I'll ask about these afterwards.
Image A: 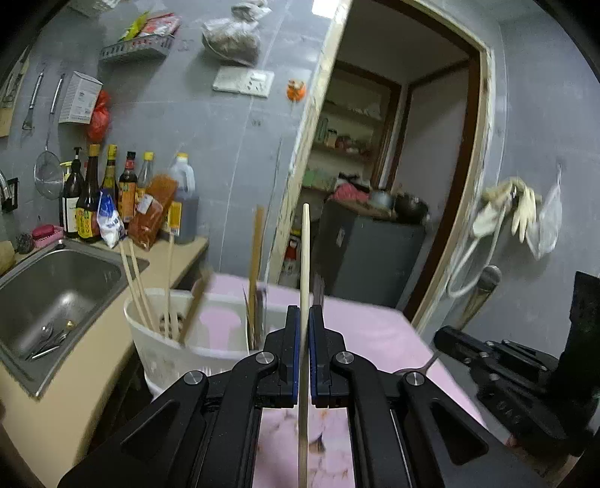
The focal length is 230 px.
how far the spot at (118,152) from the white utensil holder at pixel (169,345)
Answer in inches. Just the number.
29.4
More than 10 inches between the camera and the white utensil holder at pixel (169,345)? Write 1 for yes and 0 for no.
0
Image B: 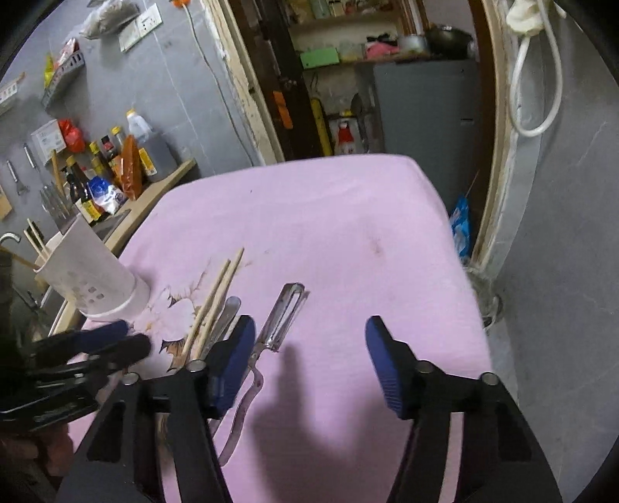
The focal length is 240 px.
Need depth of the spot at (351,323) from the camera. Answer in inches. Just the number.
6.0
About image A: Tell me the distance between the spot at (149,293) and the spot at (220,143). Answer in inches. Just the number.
21.2
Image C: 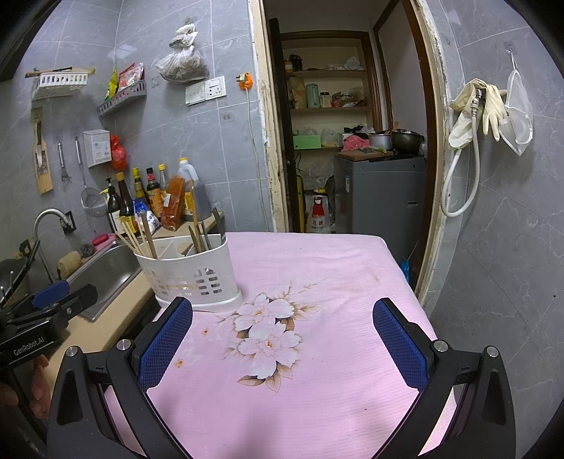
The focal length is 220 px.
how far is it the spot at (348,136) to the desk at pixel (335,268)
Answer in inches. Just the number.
64.1
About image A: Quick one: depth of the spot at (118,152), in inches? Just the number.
20.8
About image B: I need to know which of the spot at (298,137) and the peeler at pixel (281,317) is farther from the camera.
spot at (298,137)
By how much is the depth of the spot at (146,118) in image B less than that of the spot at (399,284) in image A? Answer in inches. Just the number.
30.4
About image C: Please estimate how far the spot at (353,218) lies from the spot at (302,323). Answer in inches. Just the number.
37.7
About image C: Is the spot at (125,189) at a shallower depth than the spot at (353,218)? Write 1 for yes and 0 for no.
1
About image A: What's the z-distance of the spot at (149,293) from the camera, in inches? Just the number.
7.5
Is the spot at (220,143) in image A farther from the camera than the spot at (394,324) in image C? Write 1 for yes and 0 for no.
1
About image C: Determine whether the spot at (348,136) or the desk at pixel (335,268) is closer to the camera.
desk at pixel (335,268)
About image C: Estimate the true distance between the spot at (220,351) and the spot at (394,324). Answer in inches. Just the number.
10.8
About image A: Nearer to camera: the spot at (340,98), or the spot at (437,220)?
spot at (437,220)
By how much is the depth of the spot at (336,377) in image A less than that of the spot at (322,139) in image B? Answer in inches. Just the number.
53.1
